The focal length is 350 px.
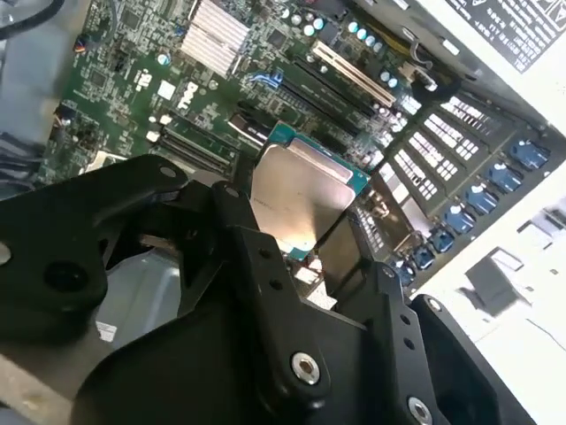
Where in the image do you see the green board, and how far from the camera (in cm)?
(133, 80), 30.6 cm

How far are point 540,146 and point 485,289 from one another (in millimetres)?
176

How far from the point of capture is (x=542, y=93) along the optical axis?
6.96 inches

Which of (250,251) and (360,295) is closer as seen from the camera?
(250,251)

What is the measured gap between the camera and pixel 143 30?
285 millimetres

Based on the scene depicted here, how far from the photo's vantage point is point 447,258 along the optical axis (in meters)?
0.244

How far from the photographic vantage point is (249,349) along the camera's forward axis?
0.068 metres

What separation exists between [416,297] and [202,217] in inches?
2.93

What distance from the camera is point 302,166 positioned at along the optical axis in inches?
5.35

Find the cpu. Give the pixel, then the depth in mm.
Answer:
(301,199), 150 mm

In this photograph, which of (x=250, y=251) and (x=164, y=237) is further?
(x=164, y=237)

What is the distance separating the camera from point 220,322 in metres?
0.073

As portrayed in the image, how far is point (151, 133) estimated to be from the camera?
31.4cm

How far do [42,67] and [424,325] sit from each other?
369 millimetres

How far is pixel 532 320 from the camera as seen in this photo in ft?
1.790

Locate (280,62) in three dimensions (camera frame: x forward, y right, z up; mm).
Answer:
(302, -1, 129)

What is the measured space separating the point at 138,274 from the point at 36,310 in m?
0.355

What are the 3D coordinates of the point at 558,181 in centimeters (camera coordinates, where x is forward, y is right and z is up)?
(20.3, 16.2, 1.8)
